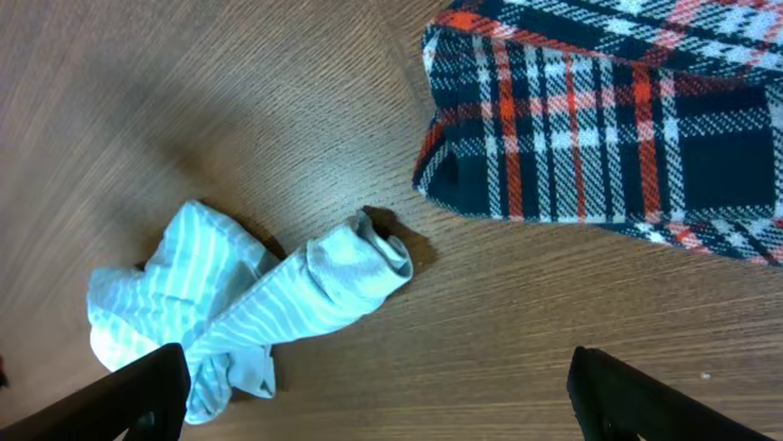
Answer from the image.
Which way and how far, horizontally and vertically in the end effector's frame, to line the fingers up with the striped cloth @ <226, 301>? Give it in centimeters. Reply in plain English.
To line the gripper up with the striped cloth @ <226, 301> in its own frame, it should move 10.0 centimeters left and 7.6 centimeters down.
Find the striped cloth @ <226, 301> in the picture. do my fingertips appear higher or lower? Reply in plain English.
In the picture, the fingertips appear lower than the striped cloth @ <226, 301>.
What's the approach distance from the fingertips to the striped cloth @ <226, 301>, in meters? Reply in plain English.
The gripper's remaining advance to be level with the striped cloth @ <226, 301> is 0.128 meters.
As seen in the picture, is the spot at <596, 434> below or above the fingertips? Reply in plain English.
In the picture, the spot at <596, 434> is below the fingertips.
